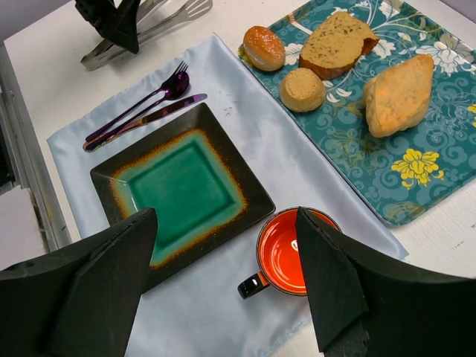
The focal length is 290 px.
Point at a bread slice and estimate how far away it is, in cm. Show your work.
Position in the image: (332, 48)
Edge pixels: (310, 69), (362, 22)
Apparent size = sqrt((362 - 310)^2 + (69 - 22)^2) = 70 px
Actual size: about 11.1 cm
Distance = focal length * actual size / apparent size = 290 * 11.1 / 70 = 46.0 cm
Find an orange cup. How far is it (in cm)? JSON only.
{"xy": [280, 271], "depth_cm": 34.9}
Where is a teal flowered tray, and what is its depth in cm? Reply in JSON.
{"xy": [404, 172], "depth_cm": 37.8}
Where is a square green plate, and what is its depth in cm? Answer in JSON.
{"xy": [186, 171], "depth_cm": 43.1}
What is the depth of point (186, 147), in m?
0.45
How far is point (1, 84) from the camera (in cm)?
59.5
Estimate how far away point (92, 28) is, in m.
0.60
